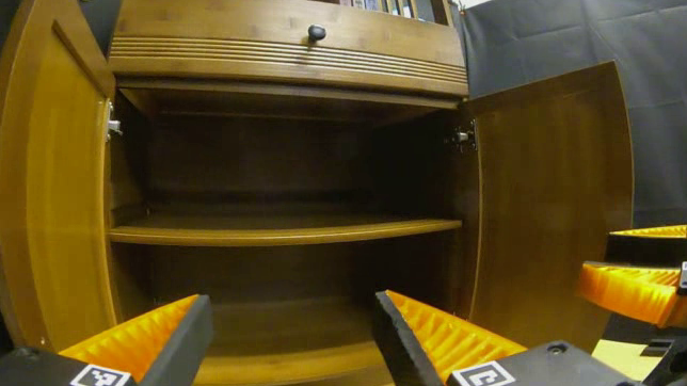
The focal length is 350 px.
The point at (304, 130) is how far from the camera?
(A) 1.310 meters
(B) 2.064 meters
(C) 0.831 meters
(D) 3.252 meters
C
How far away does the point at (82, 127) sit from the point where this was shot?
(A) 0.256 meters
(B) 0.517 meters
A
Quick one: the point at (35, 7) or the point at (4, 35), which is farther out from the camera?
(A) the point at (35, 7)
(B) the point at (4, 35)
B
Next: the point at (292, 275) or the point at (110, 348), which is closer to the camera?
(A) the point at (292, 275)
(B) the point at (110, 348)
B
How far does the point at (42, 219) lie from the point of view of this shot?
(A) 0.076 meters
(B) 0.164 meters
B
